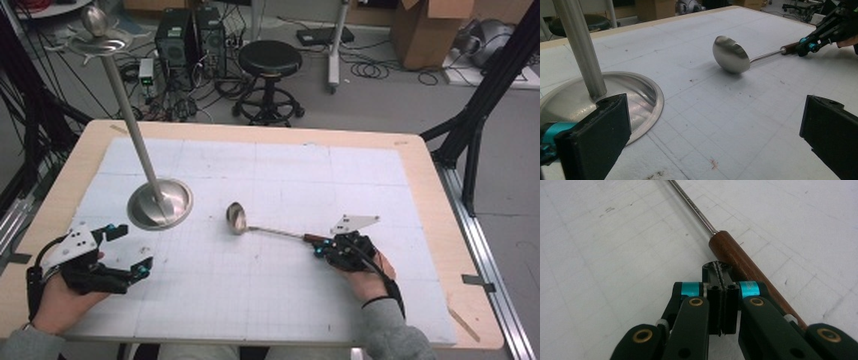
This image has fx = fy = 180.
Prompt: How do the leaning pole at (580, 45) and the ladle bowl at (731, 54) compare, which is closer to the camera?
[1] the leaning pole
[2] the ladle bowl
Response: [1] the leaning pole

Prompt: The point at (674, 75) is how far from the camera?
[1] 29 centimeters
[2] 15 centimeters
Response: [1] 29 centimeters

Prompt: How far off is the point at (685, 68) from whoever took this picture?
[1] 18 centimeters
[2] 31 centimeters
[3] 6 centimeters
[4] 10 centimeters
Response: [2] 31 centimeters

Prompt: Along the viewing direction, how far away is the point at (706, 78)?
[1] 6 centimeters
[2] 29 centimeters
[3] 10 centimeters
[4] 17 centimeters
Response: [2] 29 centimeters

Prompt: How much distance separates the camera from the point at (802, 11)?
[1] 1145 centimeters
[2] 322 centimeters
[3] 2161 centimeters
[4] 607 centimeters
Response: [2] 322 centimeters

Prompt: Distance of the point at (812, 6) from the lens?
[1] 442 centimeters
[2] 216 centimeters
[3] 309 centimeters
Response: [3] 309 centimeters

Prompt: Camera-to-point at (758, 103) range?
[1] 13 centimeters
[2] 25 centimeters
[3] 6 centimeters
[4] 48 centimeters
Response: [2] 25 centimeters

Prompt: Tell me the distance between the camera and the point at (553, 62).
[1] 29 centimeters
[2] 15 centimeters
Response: [1] 29 centimeters

